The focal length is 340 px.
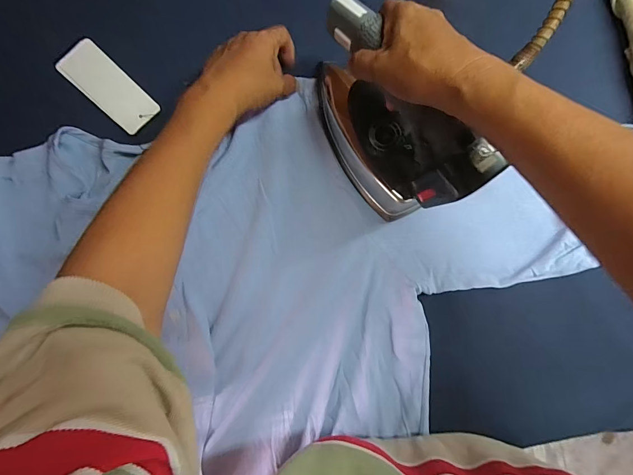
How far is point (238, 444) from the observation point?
352 mm

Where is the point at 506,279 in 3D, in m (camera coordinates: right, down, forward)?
(0.210, 0.047, 0.373)

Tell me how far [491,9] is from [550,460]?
1407 millimetres

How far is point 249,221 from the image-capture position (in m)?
0.38

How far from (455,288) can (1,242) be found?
1.629 ft

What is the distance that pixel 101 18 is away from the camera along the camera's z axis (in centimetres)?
59.4

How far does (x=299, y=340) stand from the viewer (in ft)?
1.18

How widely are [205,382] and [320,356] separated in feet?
0.40

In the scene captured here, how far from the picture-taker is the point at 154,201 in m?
0.23

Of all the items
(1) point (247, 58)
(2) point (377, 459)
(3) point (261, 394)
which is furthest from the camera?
(3) point (261, 394)

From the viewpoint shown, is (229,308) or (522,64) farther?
(229,308)

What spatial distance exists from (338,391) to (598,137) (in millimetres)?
309

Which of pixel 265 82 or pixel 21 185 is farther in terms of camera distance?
pixel 21 185

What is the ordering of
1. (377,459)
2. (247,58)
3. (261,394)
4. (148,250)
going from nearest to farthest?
1. (148,250)
2. (377,459)
3. (247,58)
4. (261,394)

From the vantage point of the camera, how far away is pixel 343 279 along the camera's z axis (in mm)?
372

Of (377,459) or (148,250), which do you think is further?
(377,459)

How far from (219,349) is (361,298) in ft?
0.53

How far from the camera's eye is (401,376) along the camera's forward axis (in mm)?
362

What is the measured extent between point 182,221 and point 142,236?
4.4 centimetres

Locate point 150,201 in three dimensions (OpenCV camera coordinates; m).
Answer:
(-0.114, -0.025, 0.231)

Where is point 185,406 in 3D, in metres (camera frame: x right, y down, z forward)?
(-0.081, 0.104, 0.208)

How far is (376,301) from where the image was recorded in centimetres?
36.9

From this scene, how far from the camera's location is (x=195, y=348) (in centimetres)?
35.3
